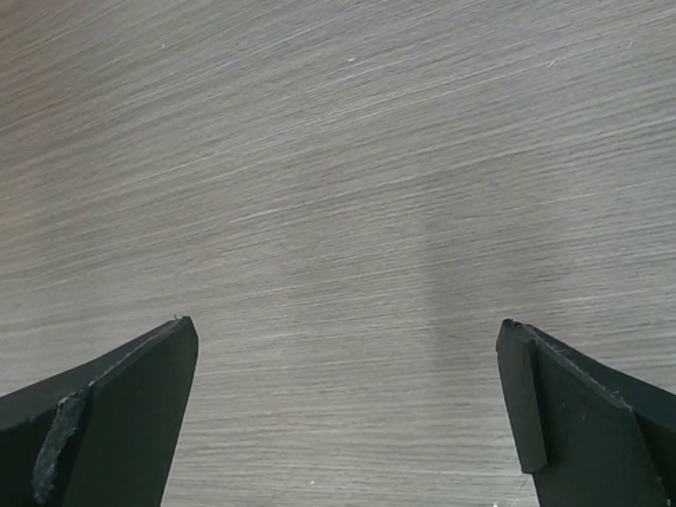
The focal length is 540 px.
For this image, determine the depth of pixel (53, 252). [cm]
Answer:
Around 46.9 cm.
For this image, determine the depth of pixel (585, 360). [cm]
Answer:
Around 10.6 cm.
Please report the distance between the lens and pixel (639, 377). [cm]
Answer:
Around 25.2 cm.
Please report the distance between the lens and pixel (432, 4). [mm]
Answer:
Around 329 mm.
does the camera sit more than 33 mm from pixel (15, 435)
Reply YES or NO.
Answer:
YES.
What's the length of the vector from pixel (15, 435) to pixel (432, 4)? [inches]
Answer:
Around 12.8 in.
